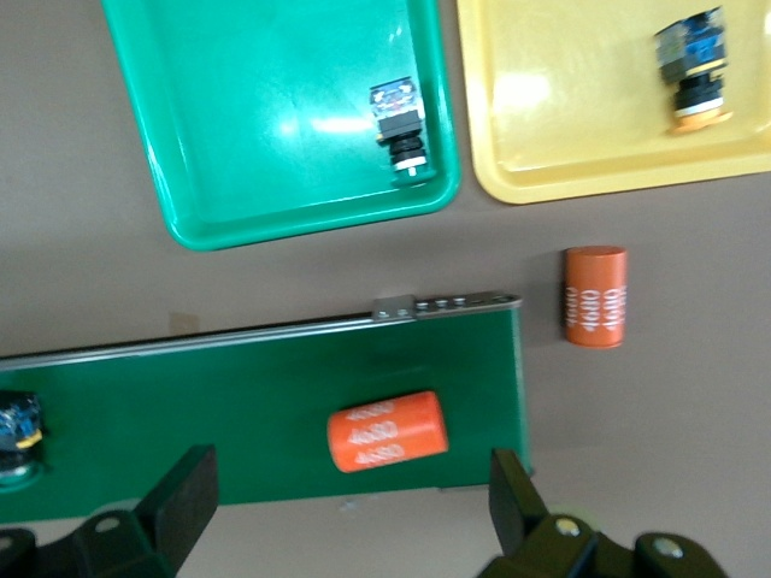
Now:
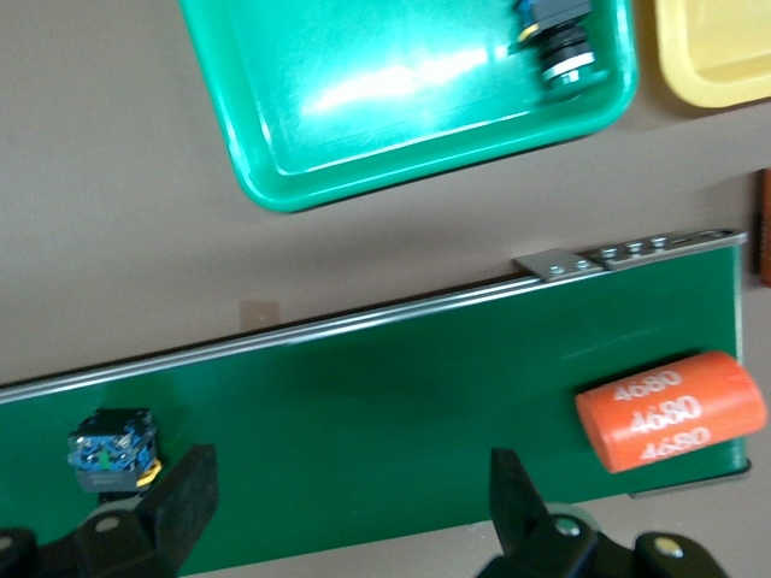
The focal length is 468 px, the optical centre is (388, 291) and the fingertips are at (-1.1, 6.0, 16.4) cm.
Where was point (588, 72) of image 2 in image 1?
[422, 170]
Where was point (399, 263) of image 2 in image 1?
[291, 294]
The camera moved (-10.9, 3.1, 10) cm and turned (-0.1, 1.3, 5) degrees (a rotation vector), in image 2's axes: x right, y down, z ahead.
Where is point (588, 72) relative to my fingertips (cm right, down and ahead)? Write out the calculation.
Match in image 1: (422, 170)
Lens distortion: small
Corrected for the turn = (422, 170) rotated by (0.1, -1.3, -5) degrees = (401, 167)
Shift in x = 401 - 588 = -187 px
Pixels from centre = 401 - 388 = 13 px
Depth = (focal length · move right - pixels from centre · move ahead) / shift = (468 · (-10.9) - 13 · 10) / (-187) = (-5101.2 - 130) / (-187) = -5231.2 / (-187) = 28.0 cm
Right of the camera ≈ 12.1 cm
Down from the camera ≈ -13.2 cm
Offset = (right, down, depth) - fingertips = (12.1, -13.2, 28.0) - (-1.1, 6.0, 16.4) = (13.2, -19.2, 11.6) cm
Between the fingers? no
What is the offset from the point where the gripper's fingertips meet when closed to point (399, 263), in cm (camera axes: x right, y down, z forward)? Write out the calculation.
Match in image 1: (291, 294)
Lens distortion: small
Corrected for the turn = (291, 294) rotated by (0.1, -1.3, -5) degrees = (280, 302)
Shift in x = 280 - 399 = -119 px
Pixels from centre = 280 - 388 = -108 px
Depth = (focal length · move right - pixels from centre · move ahead) / shift = (468 · (-10.9) - (-108) · 10) / (-119) = (-5101.2 - (-1080)) / (-119) = -4021.2 / (-119) = 33.8 cm
Right of the camera = (x - centre x) · depth / focal length = (399 - 388) · 33.8 / 468 = 0.8 cm
Down from the camera = (y - centre y) · depth / focal length = (263 - 291) · 33.8 / 468 = -2.0 cm
Offset = (right, down, depth) - fingertips = (0.8, -2.0, 33.8) - (-1.1, 6.0, 16.4) = (1.9, -8.0, 17.4) cm
Between the fingers? no
